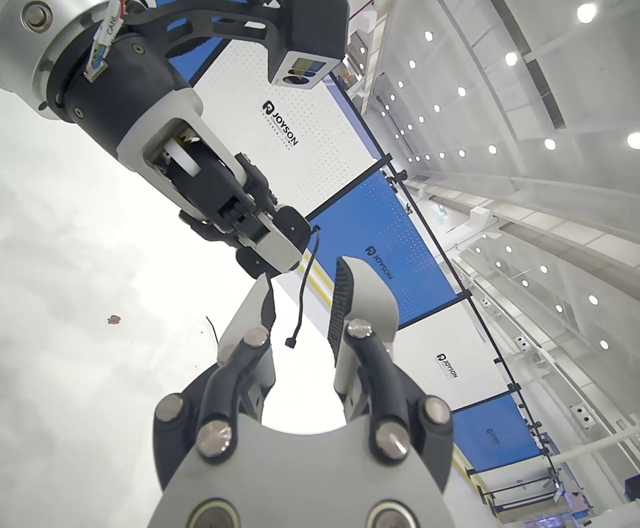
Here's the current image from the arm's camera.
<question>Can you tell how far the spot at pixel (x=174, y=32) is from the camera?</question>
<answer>The z-distance from the camera to the spot at pixel (x=174, y=32) is 123 millimeters.</answer>
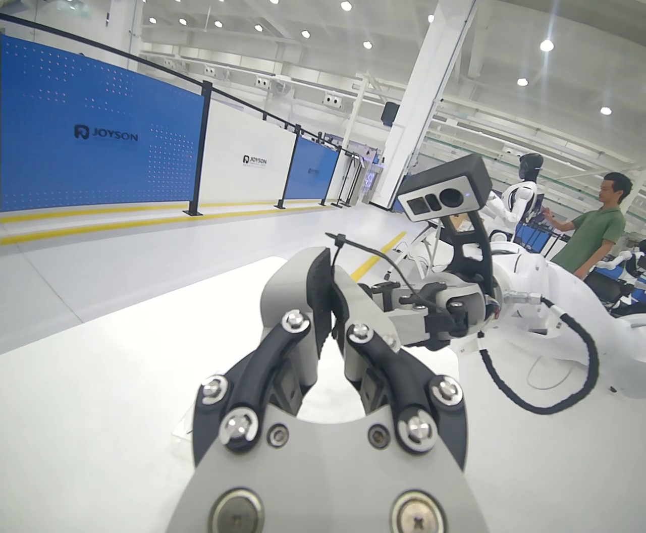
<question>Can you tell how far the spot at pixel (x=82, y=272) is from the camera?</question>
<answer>The z-distance from the camera to the spot at pixel (x=82, y=272) is 1330 millimeters.</answer>
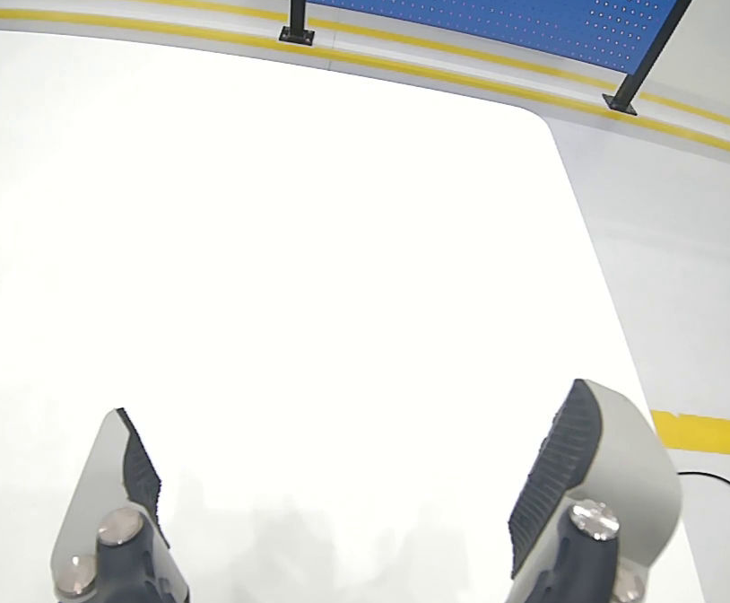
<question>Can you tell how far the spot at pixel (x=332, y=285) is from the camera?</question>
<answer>The z-distance from the camera to the spot at pixel (x=332, y=285) is 263 millimeters.</answer>
